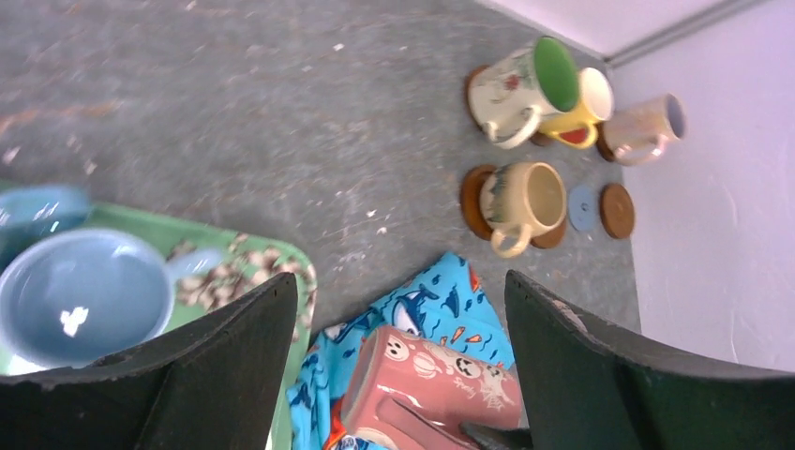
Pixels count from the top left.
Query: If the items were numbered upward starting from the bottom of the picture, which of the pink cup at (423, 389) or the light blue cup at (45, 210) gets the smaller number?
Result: the pink cup
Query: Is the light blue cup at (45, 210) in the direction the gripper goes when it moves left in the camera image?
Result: yes
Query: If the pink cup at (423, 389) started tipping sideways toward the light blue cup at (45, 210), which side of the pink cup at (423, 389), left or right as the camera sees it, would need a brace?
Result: left
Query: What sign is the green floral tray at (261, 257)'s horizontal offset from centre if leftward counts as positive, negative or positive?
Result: positive
